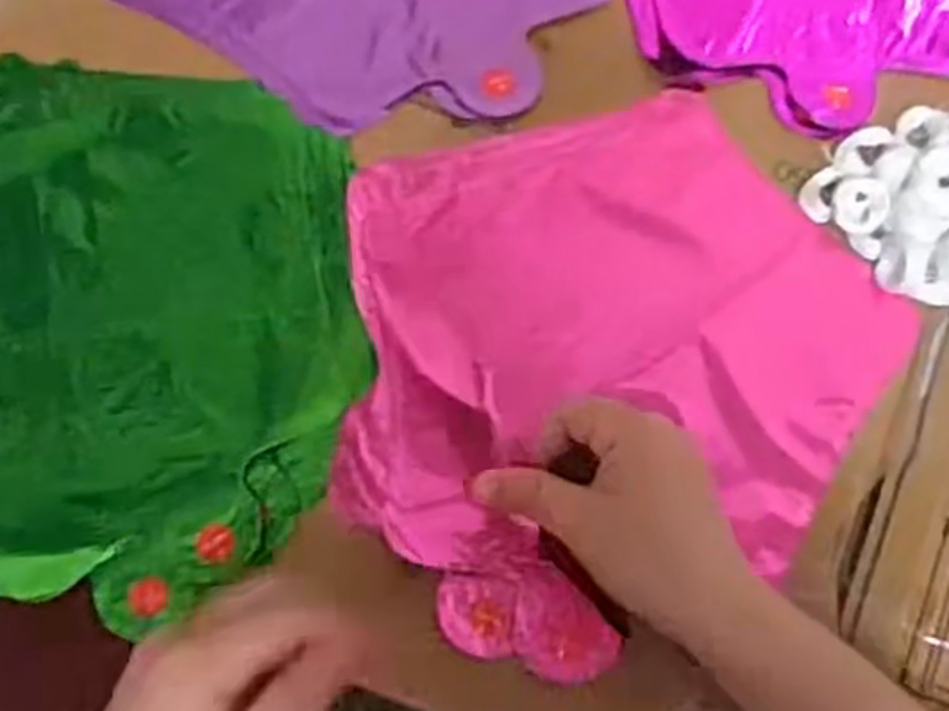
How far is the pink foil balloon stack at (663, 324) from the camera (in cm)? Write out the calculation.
Opposite edges: (596, 114), (592, 679)
Real size ≈ 24.6 cm
Size in pixels = √((596 − 592)² + (679 − 114)²) = 565 px
Focal length ≈ 1110 px
Depth = focal length × real size ÷ size in pixels = 1110 × 24.6 ÷ 565 = 48.3 cm
